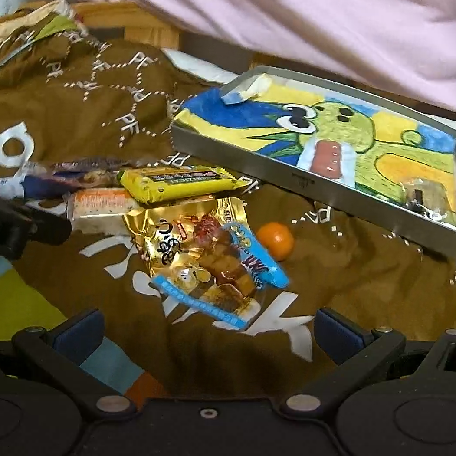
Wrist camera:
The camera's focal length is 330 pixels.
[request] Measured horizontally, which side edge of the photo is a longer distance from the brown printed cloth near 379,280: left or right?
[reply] Left.
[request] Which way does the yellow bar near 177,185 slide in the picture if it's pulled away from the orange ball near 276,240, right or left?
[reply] Left.
